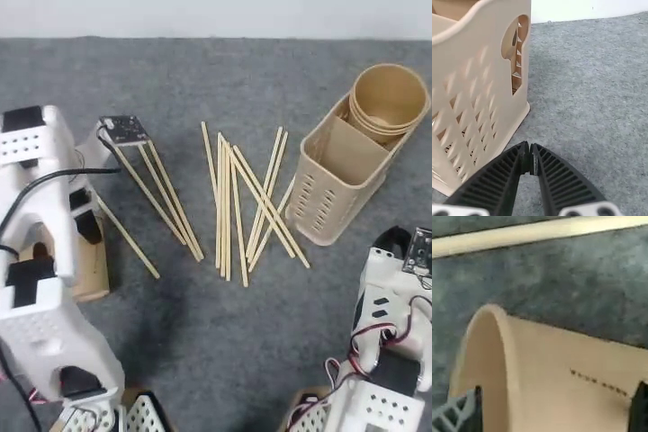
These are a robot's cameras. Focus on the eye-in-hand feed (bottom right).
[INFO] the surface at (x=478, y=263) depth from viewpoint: 0.163 m
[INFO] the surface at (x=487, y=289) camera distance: 0.166 m
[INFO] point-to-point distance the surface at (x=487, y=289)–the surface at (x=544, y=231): 0.027 m
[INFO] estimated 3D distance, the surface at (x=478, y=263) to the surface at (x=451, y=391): 0.048 m
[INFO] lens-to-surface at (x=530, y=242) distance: 0.162 m
